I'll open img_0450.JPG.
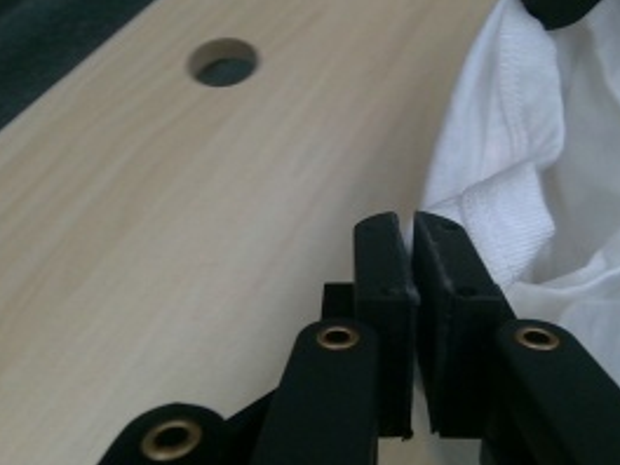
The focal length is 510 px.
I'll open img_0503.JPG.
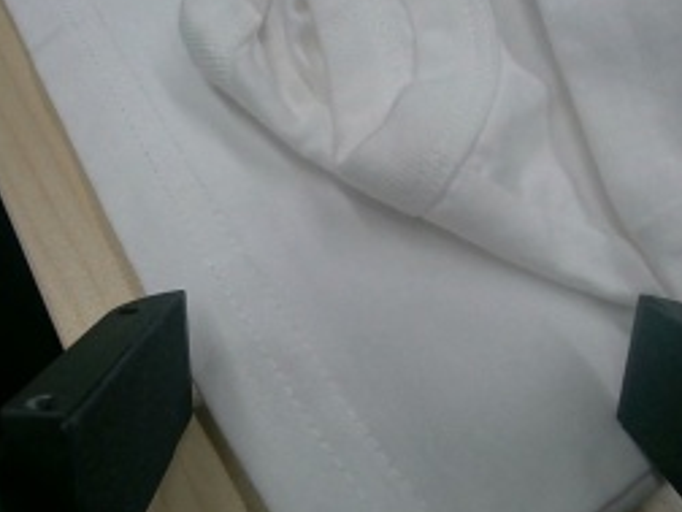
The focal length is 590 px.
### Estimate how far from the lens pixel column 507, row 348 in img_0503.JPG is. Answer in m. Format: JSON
{"estimate_m": 0.105}

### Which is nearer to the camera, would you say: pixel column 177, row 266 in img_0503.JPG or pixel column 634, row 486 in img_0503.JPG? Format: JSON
{"estimate": "pixel column 634, row 486 in img_0503.JPG"}

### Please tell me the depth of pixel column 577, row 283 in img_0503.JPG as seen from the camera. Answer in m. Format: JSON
{"estimate_m": 0.109}

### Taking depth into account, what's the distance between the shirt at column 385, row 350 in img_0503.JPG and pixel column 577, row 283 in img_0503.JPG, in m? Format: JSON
{"estimate_m": 0.038}

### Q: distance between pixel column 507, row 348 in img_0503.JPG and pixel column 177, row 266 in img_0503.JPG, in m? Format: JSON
{"estimate_m": 0.064}

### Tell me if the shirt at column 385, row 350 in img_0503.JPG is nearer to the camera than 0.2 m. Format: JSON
{"estimate": true}

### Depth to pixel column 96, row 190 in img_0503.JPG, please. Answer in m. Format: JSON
{"estimate_m": 0.124}

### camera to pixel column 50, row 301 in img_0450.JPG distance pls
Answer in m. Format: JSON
{"estimate_m": 0.278}

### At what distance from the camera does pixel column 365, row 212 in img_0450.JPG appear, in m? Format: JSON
{"estimate_m": 0.291}

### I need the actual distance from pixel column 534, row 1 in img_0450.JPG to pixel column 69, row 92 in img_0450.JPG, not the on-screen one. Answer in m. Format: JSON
{"estimate_m": 0.316}

